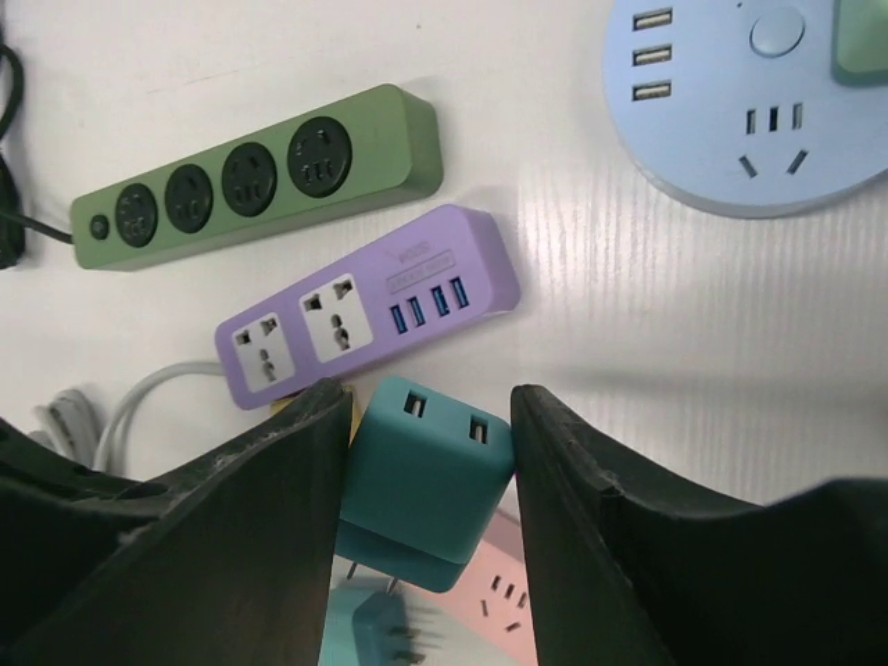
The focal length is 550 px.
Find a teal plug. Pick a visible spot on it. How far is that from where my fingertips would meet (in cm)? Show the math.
Where the fingertips would meet: at (431, 397), depth: about 14.9 cm
Teal plug: at (430, 471), depth: about 13.3 cm
Ahead = object depth - fingertip depth = 13.3 - 14.9 = -1.6 cm
Right of the fingertips: about 0.0 cm
Down from the fingertips: about 1.6 cm
Straight-line distance = sqrt(ahead^2 + right^2 + down^2) = sqrt((-1.6)^2 + 0.0^2 + 1.6^2) = 2.3 cm
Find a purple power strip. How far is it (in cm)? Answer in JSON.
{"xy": [439, 274], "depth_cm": 22.7}
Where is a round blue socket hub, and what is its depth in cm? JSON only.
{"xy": [747, 104], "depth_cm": 17.5}
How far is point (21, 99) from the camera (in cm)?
40.4
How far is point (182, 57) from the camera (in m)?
0.328
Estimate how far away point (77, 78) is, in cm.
37.5
